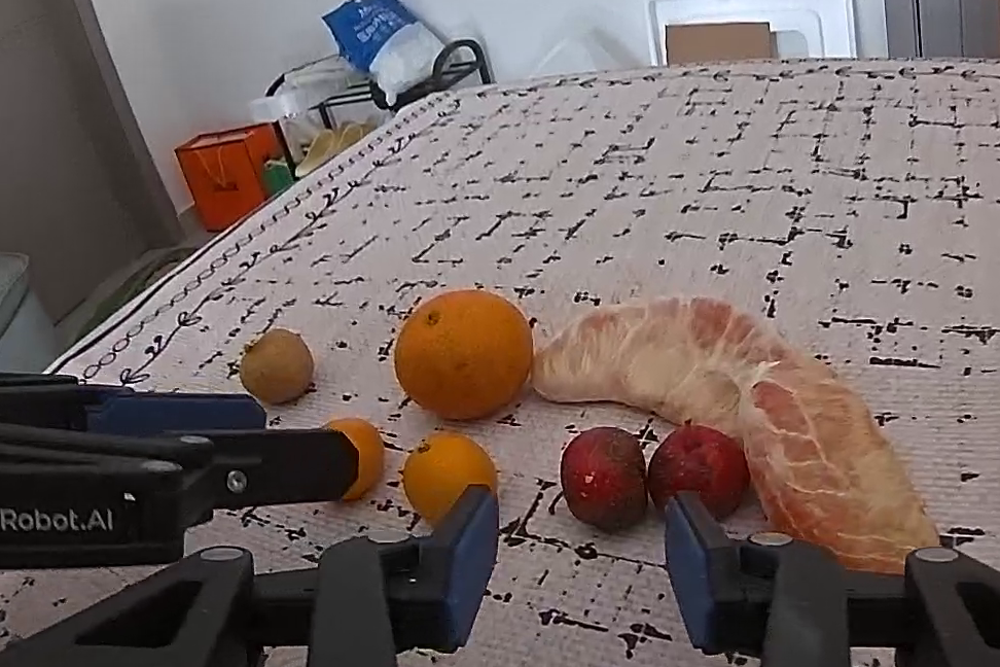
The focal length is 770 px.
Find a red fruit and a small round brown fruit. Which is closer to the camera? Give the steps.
Red fruit: pixel (600, 469), depth ≈ 18.1 cm
Small round brown fruit: pixel (275, 367), depth ≈ 25.6 cm
Comparison: 18.1 < 25.6
Closer to the camera: red fruit
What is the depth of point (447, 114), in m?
0.512
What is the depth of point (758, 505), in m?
0.183
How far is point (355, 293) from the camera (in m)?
0.314
